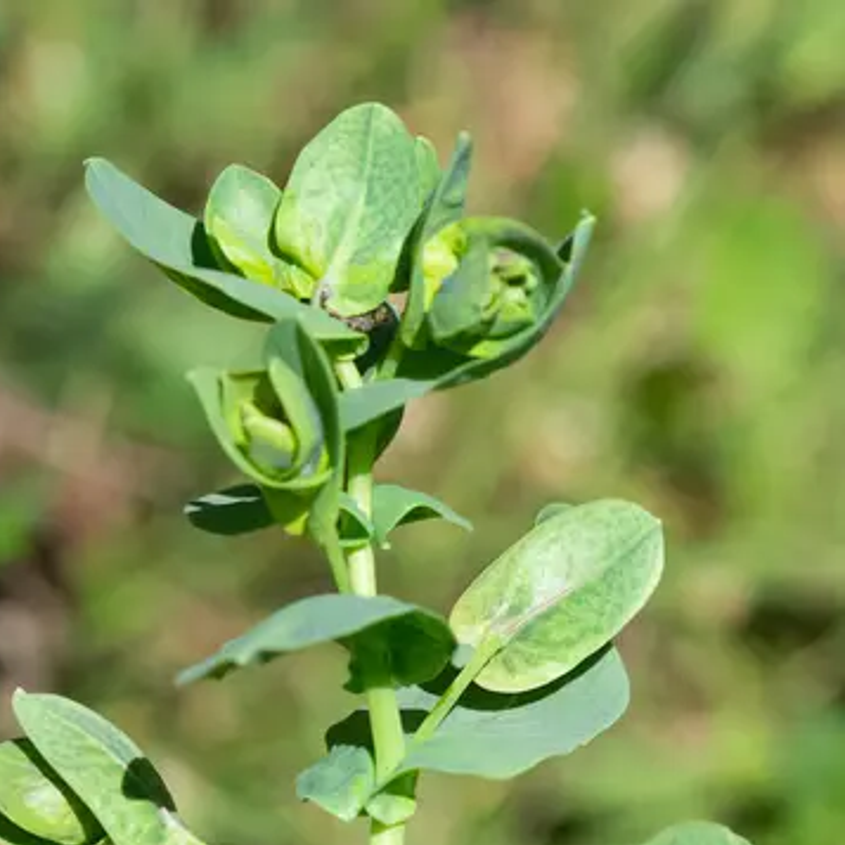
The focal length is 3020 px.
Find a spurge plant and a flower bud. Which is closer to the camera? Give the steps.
Spurge plant: at (427, 701), depth ≈ 31.6 cm
Flower bud: at (484, 282), depth ≈ 28.6 cm
Comparison: 28.6 < 31.6
Closer to the camera: flower bud
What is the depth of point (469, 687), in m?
0.316
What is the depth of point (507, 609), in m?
0.311
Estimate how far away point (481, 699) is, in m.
0.315
